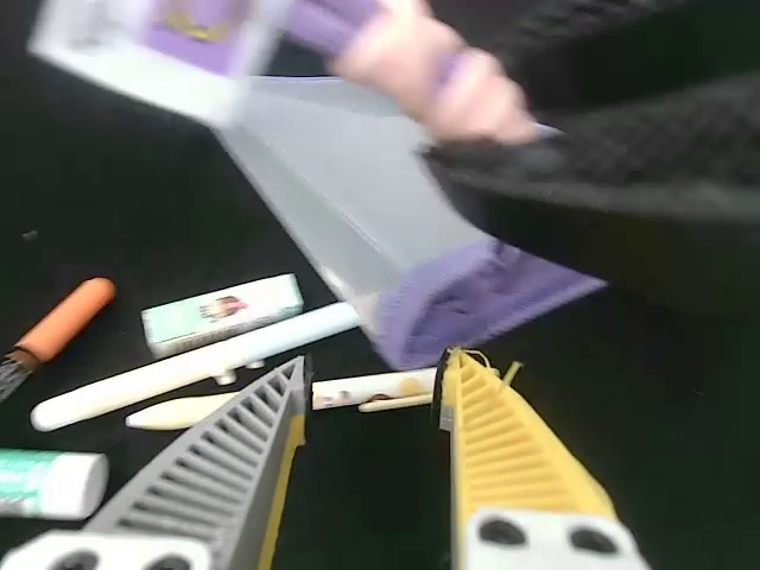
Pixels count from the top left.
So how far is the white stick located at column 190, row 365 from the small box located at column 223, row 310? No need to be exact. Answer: roughly 0.03 m
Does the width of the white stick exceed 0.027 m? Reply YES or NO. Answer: NO
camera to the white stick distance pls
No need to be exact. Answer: That's 0.21 m.
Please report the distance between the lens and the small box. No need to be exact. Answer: It's 0.23 m away.
